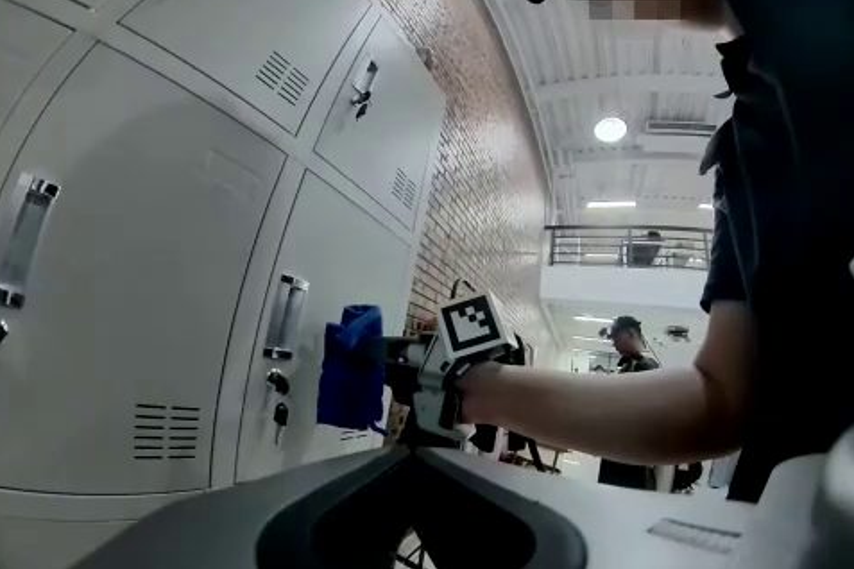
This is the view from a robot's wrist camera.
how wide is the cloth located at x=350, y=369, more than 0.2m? No
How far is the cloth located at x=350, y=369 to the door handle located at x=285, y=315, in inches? I'd say 4.2in.
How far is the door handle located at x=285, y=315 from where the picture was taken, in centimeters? Roughly 32.2cm from the viewpoint.
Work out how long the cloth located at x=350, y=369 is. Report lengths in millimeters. Probably 161mm.
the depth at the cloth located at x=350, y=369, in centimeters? Approximately 33.4cm.
